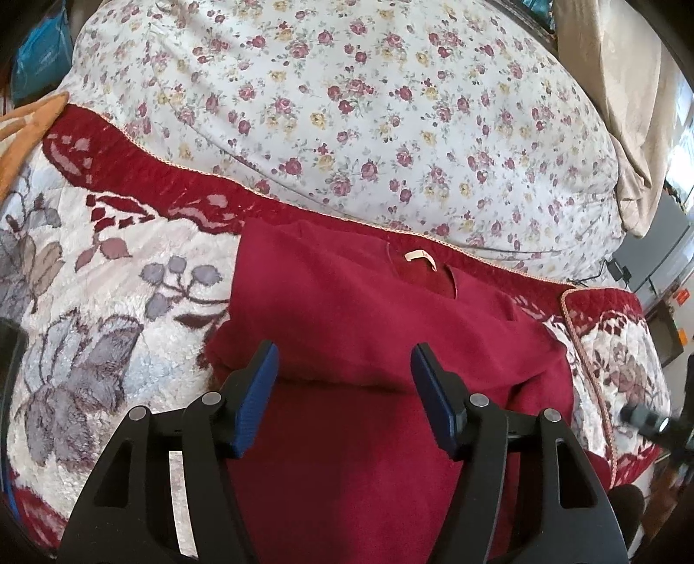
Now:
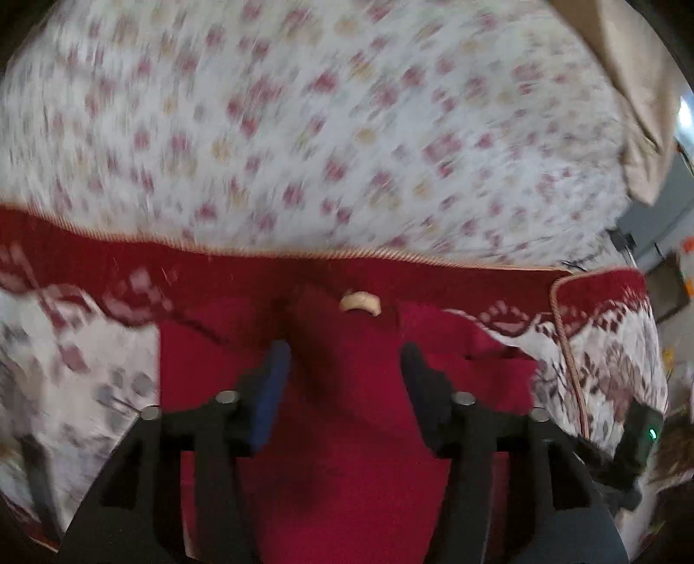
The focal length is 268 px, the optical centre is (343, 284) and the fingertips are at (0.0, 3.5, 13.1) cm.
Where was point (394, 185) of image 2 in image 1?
[444, 180]
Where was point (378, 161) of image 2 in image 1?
[436, 159]
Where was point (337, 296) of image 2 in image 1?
[400, 253]
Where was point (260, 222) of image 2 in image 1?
[337, 186]
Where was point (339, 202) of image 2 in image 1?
[404, 184]
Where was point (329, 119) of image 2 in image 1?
[404, 120]
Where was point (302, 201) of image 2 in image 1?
[376, 176]
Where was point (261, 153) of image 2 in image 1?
[351, 130]
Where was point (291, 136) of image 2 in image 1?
[375, 124]
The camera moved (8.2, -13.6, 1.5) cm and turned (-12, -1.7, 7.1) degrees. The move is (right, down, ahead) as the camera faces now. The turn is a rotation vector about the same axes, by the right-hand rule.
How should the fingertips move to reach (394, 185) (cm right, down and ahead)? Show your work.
Match in image 1: (444, 180)
Lens distortion: too large to triangulate
Depth by eye: about 31.9 cm
Right of the camera: about 6.4 cm
Down from the camera: about -12.7 cm
From the fingertips = (right, down, depth) - fingertips = (6.4, -12.7, 31.9) - (0.0, 3.5, 13.1) = (6.4, -16.2, 18.8) cm
Between the fingers? no
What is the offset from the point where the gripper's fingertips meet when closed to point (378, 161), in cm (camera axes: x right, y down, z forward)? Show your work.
Match in image 1: (436, 159)
Lens distortion: too large to triangulate
Depth by eye: about 30.1 cm
Right of the camera: about 4.3 cm
Down from the camera: about -15.1 cm
From the fingertips = (right, down, depth) - fingertips = (4.3, -15.1, 30.1) - (0.0, 3.5, 13.1) = (4.3, -18.6, 17.0) cm
Between the fingers? no
